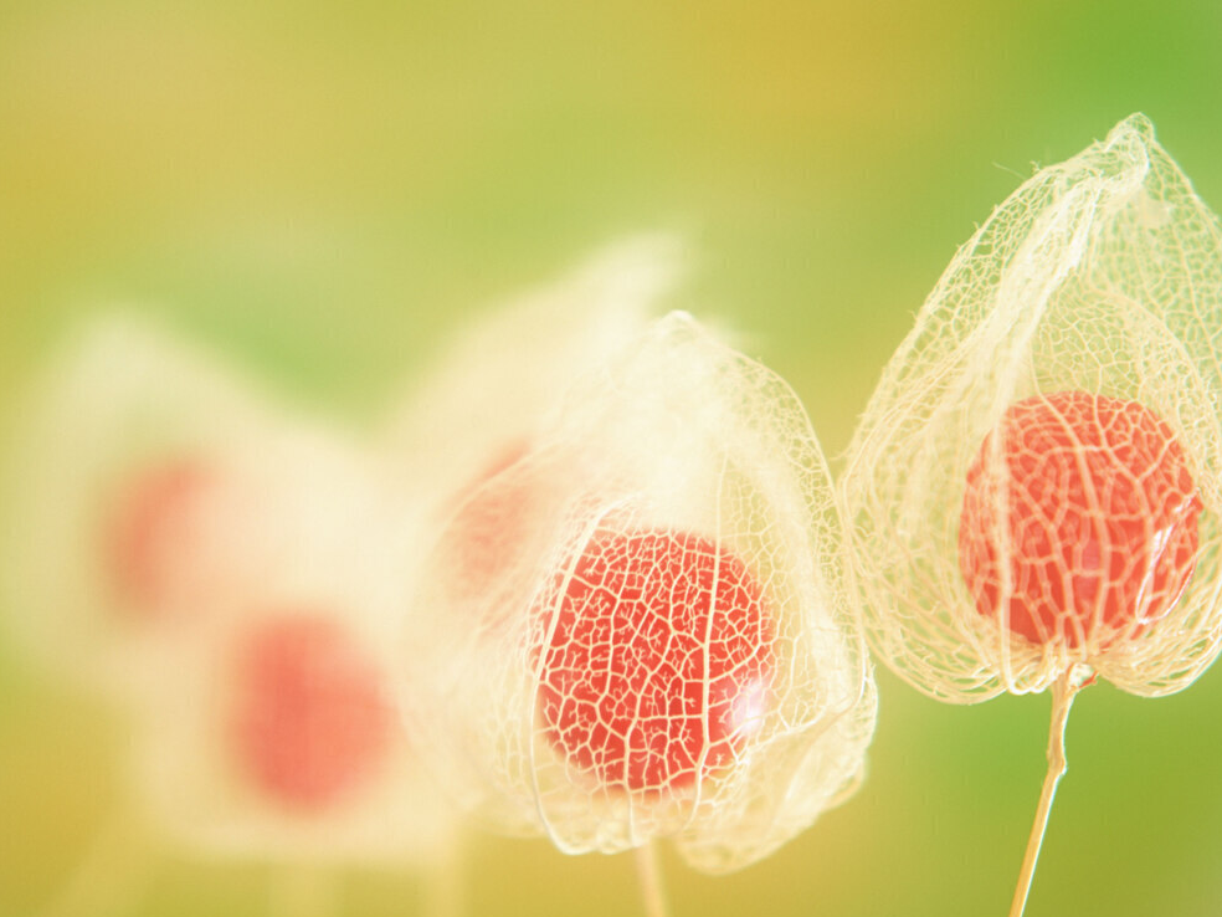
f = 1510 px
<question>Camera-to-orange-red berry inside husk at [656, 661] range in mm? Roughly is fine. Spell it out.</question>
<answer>Eighty-six millimetres.</answer>
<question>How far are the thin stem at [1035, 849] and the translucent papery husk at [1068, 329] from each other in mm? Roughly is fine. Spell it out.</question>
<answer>Thirty-two millimetres.</answer>
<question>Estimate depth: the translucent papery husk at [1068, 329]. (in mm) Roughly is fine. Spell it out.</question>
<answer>Eighty-eight millimetres.</answer>
